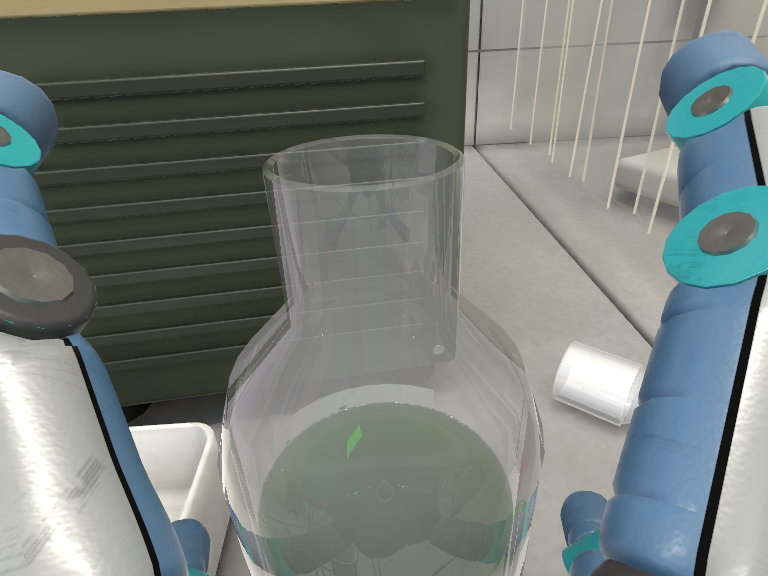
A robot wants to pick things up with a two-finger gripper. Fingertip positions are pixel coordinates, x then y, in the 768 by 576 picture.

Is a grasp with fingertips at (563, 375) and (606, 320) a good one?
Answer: No

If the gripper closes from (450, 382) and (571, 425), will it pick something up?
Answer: No

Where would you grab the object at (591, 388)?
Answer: [[527, 383], [658, 433]]

